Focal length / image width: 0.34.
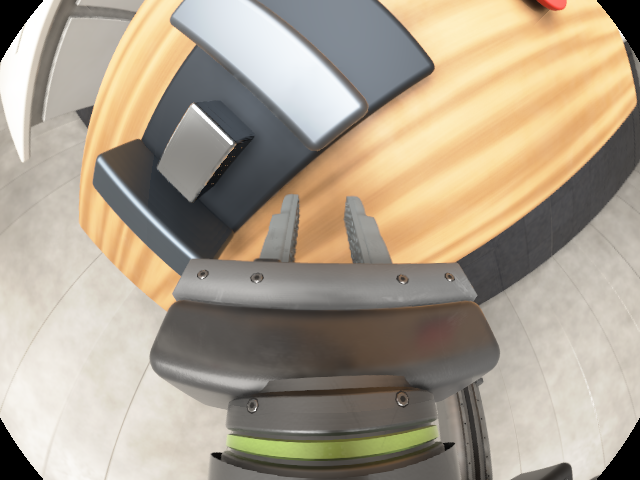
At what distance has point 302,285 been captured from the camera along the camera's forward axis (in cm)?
7.0

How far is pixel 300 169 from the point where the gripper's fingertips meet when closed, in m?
0.07

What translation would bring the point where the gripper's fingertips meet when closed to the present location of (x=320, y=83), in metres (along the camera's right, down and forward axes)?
(-0.001, -0.066, -0.057)

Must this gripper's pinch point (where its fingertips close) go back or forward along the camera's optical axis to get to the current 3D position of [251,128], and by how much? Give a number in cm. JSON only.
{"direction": "forward", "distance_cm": 2.3}

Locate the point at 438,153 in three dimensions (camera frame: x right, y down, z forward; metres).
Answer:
(0.126, -0.092, 0.199)

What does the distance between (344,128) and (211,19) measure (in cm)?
12.0

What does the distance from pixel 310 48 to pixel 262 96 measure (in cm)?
4.2

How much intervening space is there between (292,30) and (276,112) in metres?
0.06

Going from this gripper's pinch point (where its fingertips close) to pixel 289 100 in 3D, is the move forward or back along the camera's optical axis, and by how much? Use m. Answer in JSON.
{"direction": "back", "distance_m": 0.050}

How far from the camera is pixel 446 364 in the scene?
0.152 feet

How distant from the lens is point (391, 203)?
0.787ft

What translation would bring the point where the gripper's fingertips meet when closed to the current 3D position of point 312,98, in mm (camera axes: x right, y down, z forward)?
(-6, -58, -51)

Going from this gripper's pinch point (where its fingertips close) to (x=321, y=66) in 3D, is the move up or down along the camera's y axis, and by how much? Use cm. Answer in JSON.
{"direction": "up", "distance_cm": 7.5}

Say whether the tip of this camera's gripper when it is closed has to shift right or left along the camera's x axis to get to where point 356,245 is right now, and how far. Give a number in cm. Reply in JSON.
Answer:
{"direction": "right", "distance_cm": 1.8}

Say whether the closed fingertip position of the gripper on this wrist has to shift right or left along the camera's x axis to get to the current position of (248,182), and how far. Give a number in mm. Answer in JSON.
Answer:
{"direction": "left", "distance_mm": 77}

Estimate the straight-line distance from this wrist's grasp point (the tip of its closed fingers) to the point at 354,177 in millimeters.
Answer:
85

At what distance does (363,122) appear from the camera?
0.19 meters

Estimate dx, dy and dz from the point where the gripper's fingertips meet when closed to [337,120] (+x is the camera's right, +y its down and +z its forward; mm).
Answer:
(9, -46, -45)

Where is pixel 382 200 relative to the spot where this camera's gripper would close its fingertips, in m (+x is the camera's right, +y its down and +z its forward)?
(0.069, -0.020, 0.077)

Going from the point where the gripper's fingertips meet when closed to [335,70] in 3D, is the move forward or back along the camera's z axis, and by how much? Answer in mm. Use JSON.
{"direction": "back", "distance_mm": 61}
